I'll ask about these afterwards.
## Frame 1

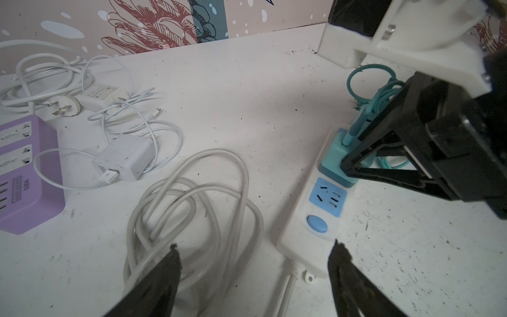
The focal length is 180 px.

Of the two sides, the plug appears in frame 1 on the left.
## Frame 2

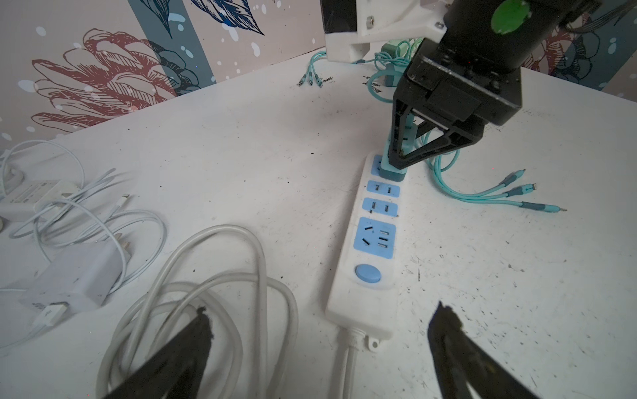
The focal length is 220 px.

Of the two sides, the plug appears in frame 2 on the left.
